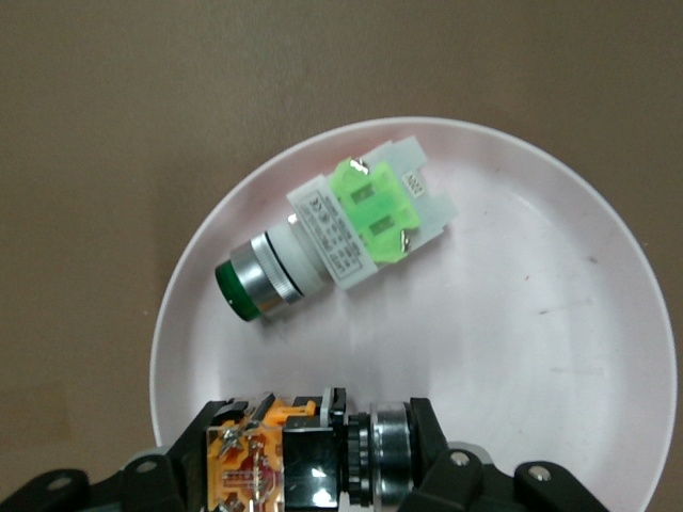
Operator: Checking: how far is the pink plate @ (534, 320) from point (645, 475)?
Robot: 6.5 centimetres
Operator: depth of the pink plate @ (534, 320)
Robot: 16.1 centimetres
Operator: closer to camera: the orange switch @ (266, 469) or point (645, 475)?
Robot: the orange switch @ (266, 469)
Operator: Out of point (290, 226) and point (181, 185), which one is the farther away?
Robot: point (181, 185)
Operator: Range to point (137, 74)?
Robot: 16.1 centimetres
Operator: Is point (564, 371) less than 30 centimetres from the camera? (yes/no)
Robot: yes
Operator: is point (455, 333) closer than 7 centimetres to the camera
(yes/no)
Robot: no
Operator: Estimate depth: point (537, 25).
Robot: 16.3 centimetres
